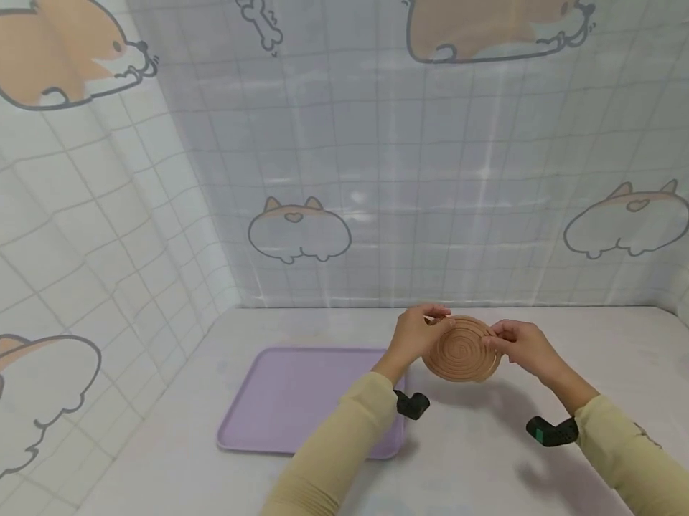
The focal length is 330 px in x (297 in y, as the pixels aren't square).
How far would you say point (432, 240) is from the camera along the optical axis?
0.640m

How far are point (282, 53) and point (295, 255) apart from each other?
0.392 m

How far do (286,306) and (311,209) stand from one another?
0.320 meters

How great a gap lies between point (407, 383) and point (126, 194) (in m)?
0.565

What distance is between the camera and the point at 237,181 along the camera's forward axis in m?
0.627

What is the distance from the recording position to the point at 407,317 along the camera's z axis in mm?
480

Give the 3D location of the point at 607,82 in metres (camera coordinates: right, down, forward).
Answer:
(0.369, -0.273, 0.439)

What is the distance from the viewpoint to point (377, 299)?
2.508 ft

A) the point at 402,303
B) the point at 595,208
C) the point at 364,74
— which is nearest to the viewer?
the point at 364,74

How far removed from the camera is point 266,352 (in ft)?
2.347

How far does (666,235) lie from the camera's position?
56.4 centimetres

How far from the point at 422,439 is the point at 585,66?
0.640m

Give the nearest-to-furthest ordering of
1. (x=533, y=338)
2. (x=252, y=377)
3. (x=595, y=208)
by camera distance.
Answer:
(x=533, y=338)
(x=595, y=208)
(x=252, y=377)

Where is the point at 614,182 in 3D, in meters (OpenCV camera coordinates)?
(0.448, -0.139, 0.518)

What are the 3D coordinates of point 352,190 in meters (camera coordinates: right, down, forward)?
(0.015, -0.135, 0.603)

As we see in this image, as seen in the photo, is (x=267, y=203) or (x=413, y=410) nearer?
(x=413, y=410)

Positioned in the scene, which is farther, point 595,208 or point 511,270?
point 511,270

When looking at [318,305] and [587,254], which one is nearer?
[587,254]

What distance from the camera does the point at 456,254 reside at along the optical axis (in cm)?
65.3

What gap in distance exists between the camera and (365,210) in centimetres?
62.2

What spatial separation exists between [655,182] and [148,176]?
2.731 ft

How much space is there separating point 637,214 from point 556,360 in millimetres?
366

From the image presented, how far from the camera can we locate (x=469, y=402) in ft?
1.761
